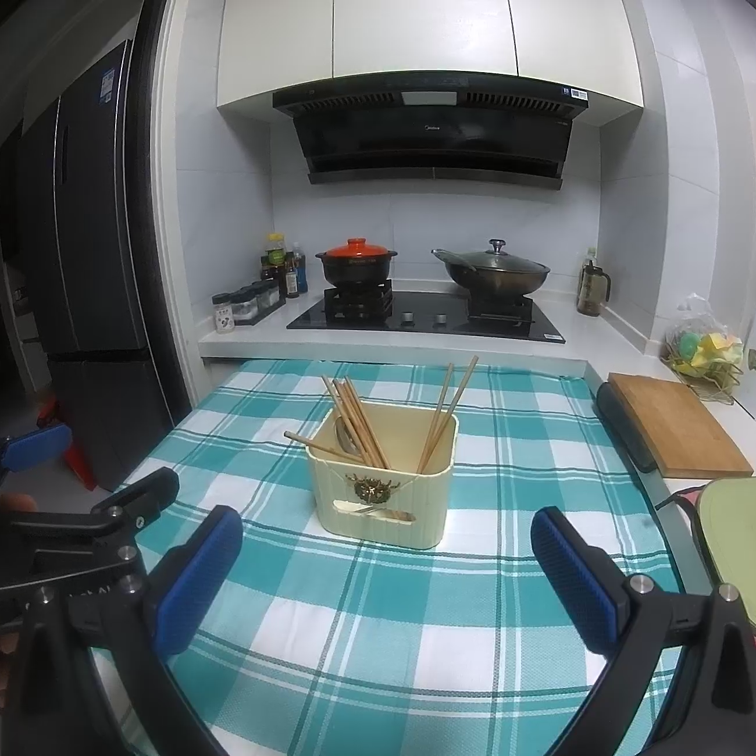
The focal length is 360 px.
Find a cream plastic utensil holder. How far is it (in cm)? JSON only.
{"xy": [398, 507], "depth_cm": 37.0}
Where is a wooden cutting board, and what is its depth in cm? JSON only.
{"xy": [689, 445], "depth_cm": 40.8}
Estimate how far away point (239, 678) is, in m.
0.25
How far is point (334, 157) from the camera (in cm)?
97.9
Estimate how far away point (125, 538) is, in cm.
9.5
